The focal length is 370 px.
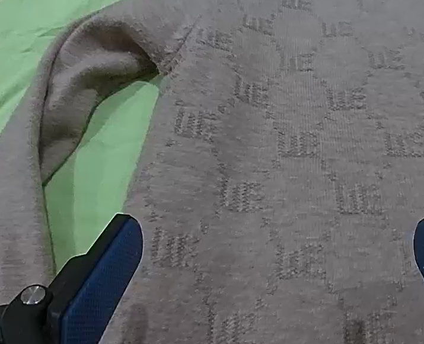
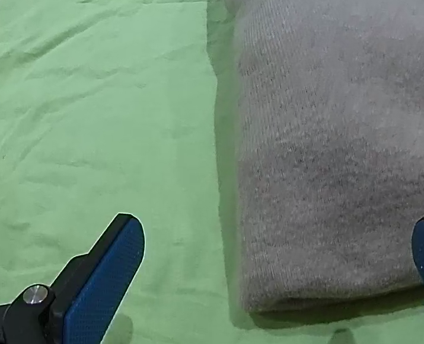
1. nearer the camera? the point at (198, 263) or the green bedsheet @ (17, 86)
point at (198, 263)
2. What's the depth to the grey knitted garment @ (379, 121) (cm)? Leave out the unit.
15.9
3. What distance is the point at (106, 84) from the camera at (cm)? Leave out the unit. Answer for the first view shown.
29.6
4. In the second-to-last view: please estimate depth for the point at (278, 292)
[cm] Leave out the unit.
18.1
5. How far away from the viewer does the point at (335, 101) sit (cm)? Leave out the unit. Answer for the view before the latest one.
23.6
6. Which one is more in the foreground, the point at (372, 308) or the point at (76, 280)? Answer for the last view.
point at (76, 280)
